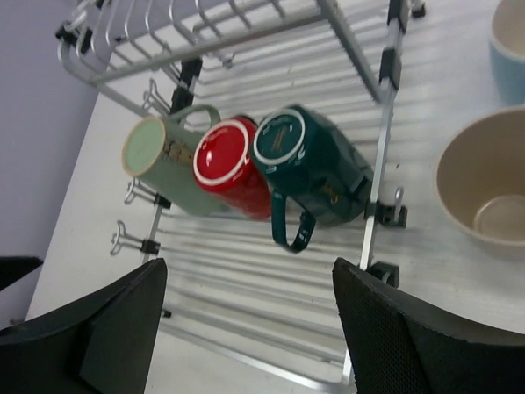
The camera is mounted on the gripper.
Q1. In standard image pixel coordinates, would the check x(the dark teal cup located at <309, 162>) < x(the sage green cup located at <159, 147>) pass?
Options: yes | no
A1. no

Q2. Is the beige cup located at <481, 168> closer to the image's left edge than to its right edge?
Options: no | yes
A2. no

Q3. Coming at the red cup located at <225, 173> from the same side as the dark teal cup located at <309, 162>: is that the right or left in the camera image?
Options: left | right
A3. right

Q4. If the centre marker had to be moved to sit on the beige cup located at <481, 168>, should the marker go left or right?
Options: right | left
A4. right

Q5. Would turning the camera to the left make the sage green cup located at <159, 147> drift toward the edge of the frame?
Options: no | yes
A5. no

